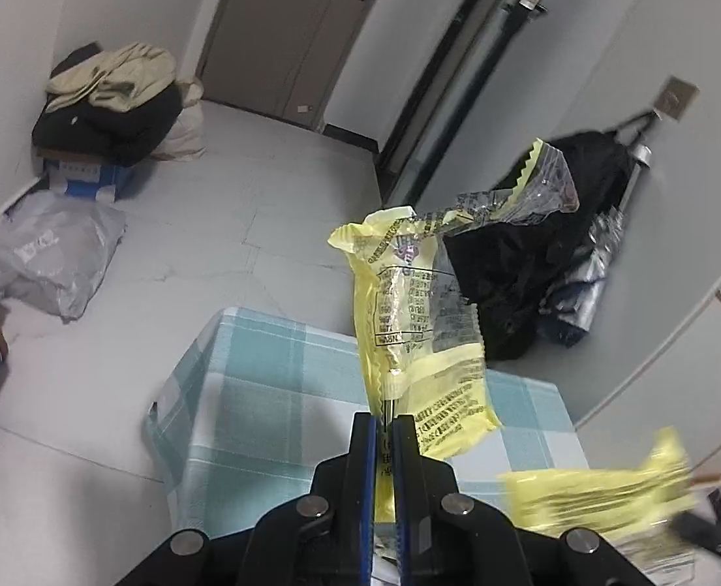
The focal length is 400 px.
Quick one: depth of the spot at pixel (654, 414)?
~0.526 m
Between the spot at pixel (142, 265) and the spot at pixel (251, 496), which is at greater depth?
the spot at pixel (142, 265)
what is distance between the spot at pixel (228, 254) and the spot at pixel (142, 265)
~0.259 m
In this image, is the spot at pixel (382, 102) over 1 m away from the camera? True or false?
true
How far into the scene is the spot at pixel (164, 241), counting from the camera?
~1.053 m
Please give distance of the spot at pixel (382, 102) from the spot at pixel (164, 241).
~1.705 m
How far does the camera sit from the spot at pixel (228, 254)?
~1.121 m
